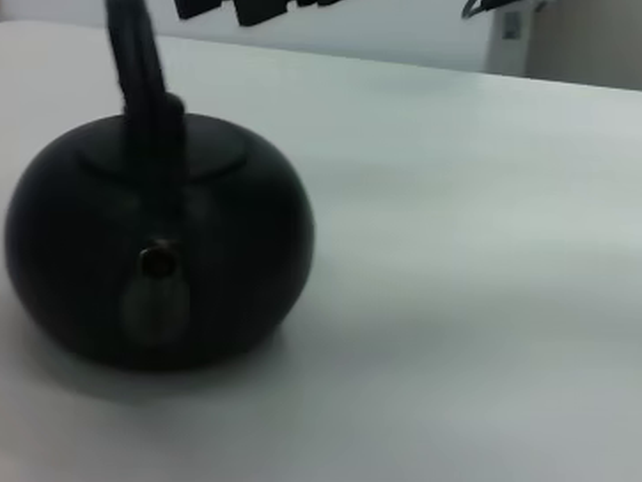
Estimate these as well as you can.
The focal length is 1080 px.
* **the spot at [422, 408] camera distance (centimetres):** 44
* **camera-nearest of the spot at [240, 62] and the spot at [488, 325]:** spot at [488, 325]
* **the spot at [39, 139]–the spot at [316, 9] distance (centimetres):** 27
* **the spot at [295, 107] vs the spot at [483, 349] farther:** spot at [295, 107]
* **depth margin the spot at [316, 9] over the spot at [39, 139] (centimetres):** 17
